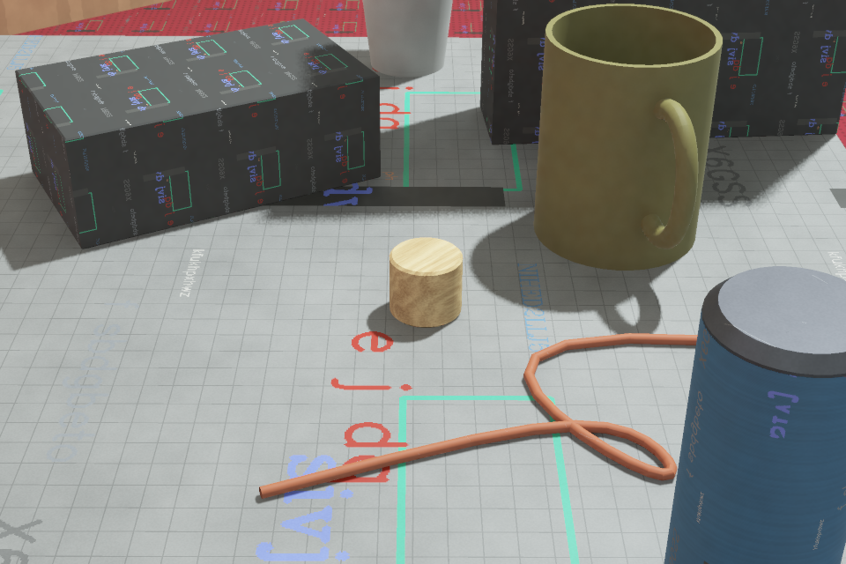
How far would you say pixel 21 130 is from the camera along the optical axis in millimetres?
763

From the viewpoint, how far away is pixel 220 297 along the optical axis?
0.61 meters

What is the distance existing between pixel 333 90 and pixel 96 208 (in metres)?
0.14

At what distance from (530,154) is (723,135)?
119 millimetres

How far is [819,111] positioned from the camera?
0.76 m

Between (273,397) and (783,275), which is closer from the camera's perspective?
(783,275)

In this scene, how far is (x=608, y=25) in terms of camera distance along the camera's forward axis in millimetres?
648

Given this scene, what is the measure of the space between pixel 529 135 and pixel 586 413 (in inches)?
10.15

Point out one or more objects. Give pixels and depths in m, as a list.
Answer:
- box (198,129): 0.644 m

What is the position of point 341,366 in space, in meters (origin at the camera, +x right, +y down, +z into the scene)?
(-0.036, 0.037, 0.561)

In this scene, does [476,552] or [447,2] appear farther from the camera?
[447,2]

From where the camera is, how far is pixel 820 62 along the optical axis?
0.74m

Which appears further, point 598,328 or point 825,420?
point 598,328

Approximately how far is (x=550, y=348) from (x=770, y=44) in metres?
0.28

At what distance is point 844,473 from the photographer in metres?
0.36

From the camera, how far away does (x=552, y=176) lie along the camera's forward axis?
62.8cm

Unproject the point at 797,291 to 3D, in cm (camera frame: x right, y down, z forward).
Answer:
(10.7, 0.3, 36.4)

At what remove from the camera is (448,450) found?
1.670 ft
